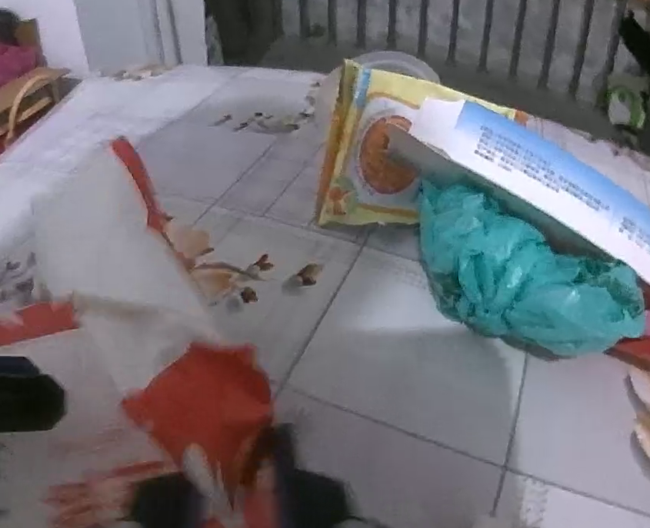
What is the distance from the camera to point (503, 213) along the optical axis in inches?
7.48

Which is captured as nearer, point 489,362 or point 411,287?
point 489,362

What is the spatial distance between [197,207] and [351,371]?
0.142 meters

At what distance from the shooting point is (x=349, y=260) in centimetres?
24.0

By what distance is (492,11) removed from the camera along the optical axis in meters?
1.878

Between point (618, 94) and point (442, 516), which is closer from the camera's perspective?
point (442, 516)

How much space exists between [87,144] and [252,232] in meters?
0.192

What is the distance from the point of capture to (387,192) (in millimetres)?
252

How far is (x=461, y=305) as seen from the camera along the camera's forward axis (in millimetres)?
197

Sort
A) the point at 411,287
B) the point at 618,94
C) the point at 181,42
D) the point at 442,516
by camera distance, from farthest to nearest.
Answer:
the point at 618,94
the point at 181,42
the point at 411,287
the point at 442,516

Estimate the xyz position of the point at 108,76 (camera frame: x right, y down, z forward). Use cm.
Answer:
(-23.5, -22.3, 47.3)

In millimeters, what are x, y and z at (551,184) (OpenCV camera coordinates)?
(95, -35, 181)

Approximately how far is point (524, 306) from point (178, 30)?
1305mm

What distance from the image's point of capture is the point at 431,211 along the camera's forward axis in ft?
0.656

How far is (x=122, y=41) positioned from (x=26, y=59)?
0.277 m

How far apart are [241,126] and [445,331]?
23.3cm

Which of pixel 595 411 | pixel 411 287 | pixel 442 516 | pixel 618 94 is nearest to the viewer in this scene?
pixel 442 516

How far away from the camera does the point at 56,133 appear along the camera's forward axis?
363mm

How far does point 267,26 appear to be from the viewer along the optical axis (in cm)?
227.4

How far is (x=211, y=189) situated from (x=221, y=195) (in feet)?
0.034

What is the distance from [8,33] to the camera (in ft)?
3.231

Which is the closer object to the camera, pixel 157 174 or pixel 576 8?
pixel 157 174

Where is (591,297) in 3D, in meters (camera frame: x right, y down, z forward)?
(0.102, 0.009, 0.160)
